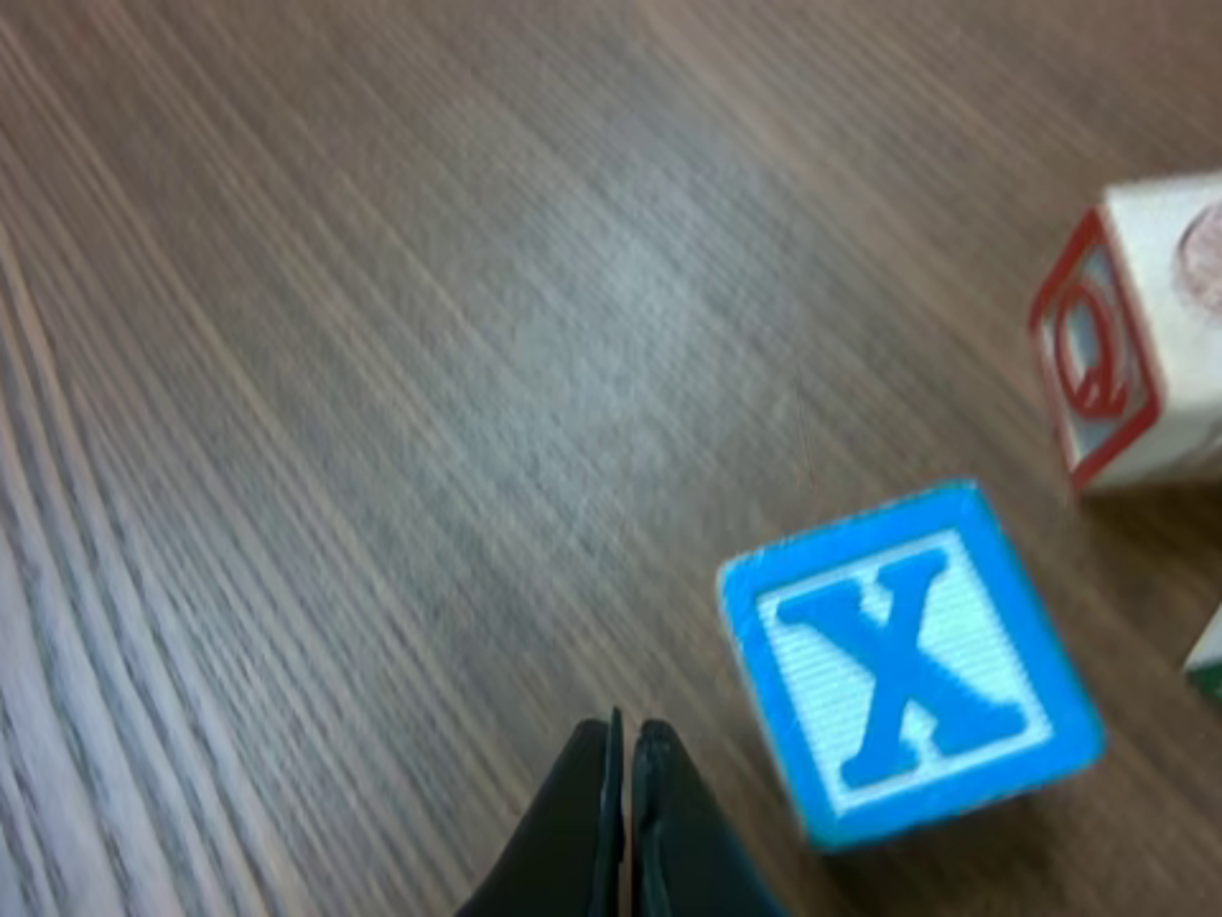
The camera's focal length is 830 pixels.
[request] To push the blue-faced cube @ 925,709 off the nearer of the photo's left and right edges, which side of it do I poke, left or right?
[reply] Left
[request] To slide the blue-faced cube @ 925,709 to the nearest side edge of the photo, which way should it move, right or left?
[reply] Right
